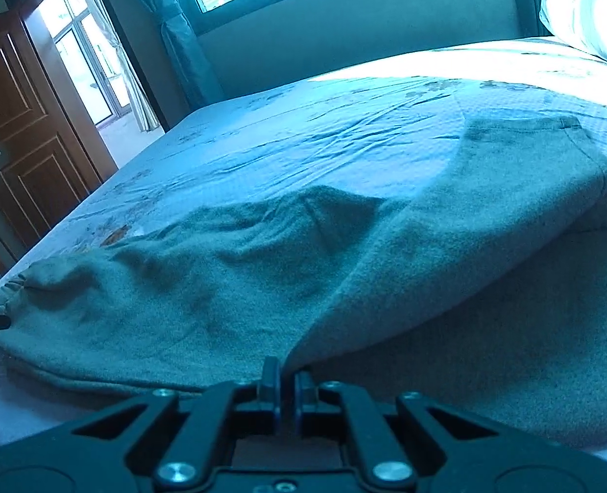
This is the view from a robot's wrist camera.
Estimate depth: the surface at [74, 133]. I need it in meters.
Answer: The depth is 2.073 m.
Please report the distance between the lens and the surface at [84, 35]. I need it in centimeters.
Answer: About 308.1 cm.
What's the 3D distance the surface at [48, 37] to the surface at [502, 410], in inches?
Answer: 119.6 in or so.
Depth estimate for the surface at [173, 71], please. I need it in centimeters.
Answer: 165.0 cm or so.
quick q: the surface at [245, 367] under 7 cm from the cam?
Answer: no
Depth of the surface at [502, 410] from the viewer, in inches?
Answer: Roughly 5.0 in.
